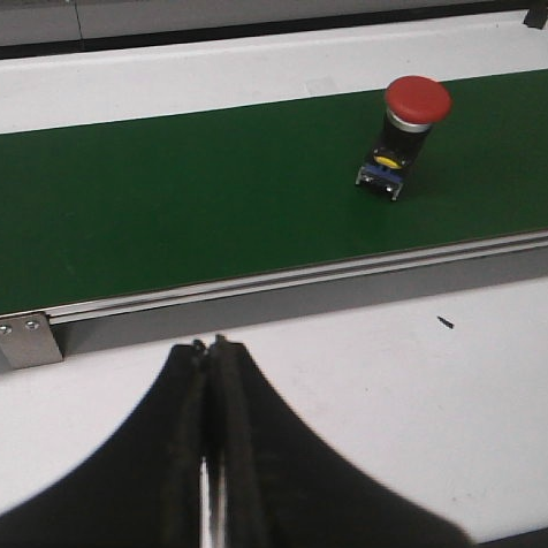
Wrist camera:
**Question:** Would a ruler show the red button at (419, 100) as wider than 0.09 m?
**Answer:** nope

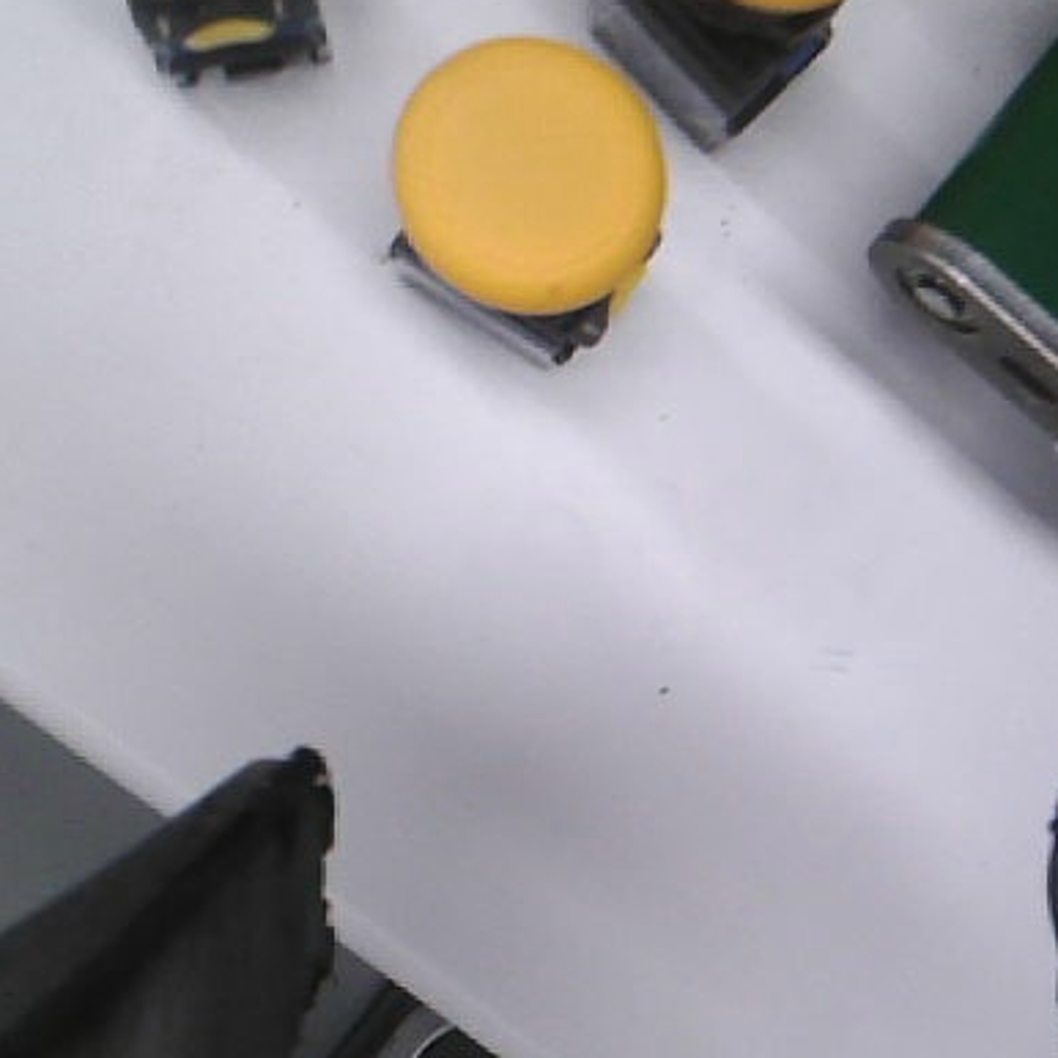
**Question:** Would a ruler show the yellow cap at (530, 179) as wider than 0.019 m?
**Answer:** yep

